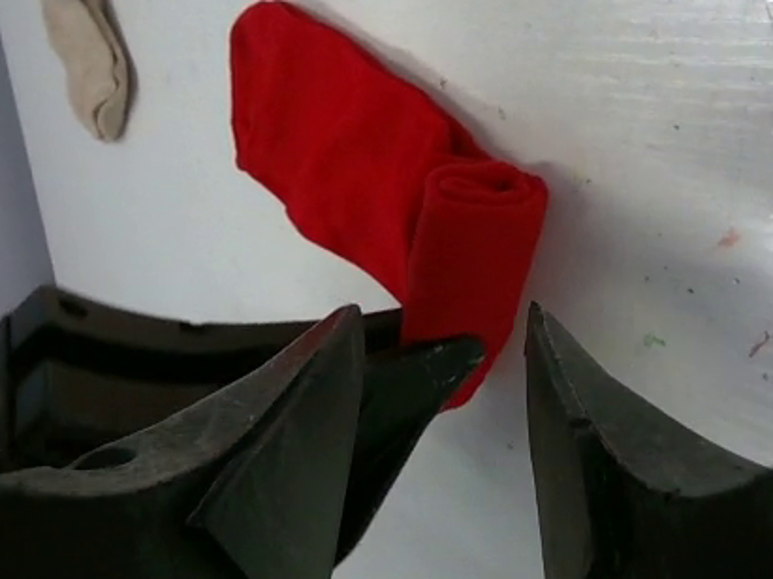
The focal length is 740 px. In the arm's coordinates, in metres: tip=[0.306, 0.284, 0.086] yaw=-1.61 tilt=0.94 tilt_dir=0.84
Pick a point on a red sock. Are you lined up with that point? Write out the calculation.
Red sock: pixel (380, 179)
Going straight down, the gripper lands at: (651, 243)
Error right in the picture ≈ -0.104 m
Error up in the picture ≈ 0.000 m
Picture right, in the arm's axes = (cos(yaw), sin(yaw)) = (cos(-1.61), sin(-1.61)) = (-0.039, -0.999)
Picture up, in the arm's axes = (-sin(yaw), cos(yaw)) = (0.999, -0.039)
Move = error right × picture right + error up × picture up = -0.104 × (-0.039, -0.999) + 0.000 × (0.999, -0.039) = (0.004, 0.104) m
New position = tip + move = (0.306, 0.284) + (0.004, 0.104) = (0.310, 0.388) m
Length of the move = √(0.004² + 0.104²) = 0.104 m
Lined up (within 0.02 m)? 0.104 ≥ 0.02, so no
